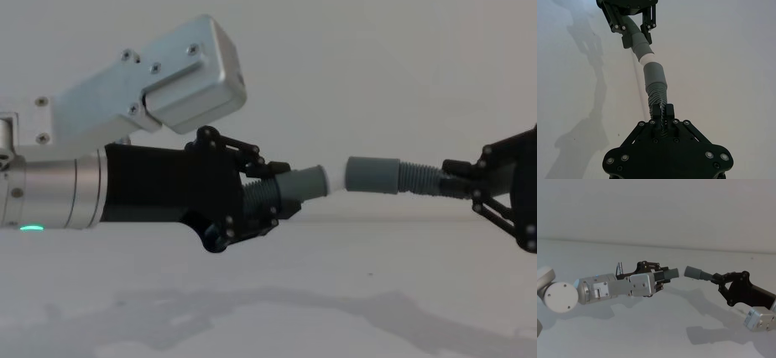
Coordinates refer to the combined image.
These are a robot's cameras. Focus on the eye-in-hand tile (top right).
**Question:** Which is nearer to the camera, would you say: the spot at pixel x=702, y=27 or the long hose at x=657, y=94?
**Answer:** The long hose at x=657, y=94

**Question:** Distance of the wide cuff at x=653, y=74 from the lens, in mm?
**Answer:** 188 millimetres

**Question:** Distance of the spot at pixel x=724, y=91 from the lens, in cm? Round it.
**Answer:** 42 centimetres

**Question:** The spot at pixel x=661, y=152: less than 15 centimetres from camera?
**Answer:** Yes

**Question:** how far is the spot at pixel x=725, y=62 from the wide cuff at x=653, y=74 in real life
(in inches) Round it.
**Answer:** 13 inches

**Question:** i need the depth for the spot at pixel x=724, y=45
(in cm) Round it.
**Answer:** 47 centimetres

